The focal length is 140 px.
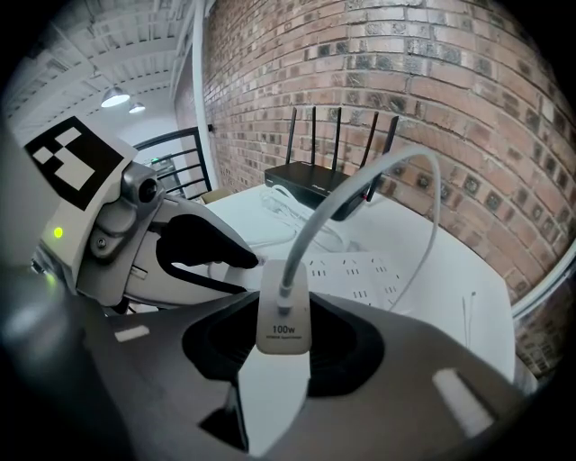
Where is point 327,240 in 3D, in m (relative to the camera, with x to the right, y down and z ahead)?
(0.066, 0.022, 0.216)

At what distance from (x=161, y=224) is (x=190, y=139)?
5.407ft

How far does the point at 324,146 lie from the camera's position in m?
0.451

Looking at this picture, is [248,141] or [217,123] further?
[217,123]

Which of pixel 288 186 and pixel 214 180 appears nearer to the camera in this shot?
pixel 288 186

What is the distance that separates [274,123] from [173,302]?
0.747 m

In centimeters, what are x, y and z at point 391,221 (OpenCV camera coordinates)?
(24.7, -1.3, 27.3)

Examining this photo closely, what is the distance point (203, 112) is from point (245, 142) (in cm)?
63.8

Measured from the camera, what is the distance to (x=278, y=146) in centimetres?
61.9

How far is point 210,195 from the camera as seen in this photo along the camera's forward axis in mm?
1310

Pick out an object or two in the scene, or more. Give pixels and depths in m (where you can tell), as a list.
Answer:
- white cable [361,185]
- white charger [281,318]: 0.073 m

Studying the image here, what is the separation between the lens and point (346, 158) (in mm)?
413

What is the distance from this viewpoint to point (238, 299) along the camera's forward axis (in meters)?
0.078

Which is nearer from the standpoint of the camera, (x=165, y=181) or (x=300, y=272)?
(x=300, y=272)

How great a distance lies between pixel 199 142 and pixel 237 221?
1.519 m

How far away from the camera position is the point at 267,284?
3.51 inches

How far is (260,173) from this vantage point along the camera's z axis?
2.773 feet

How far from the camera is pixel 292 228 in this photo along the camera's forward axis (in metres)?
0.240
